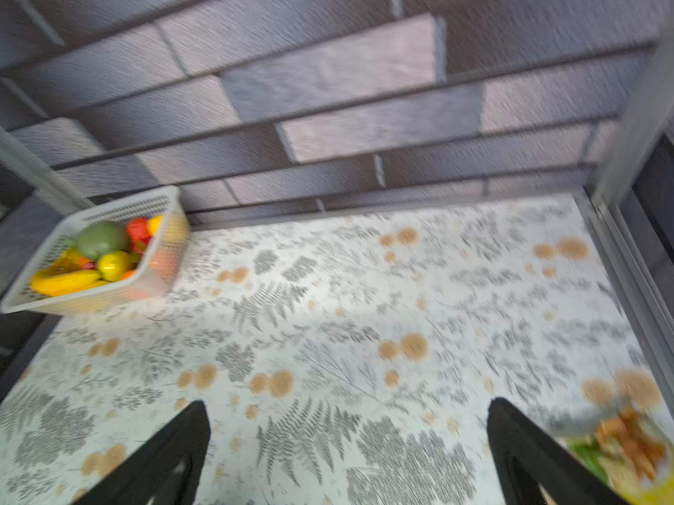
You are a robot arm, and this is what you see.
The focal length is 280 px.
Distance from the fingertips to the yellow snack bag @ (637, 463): thirty-six centimetres.
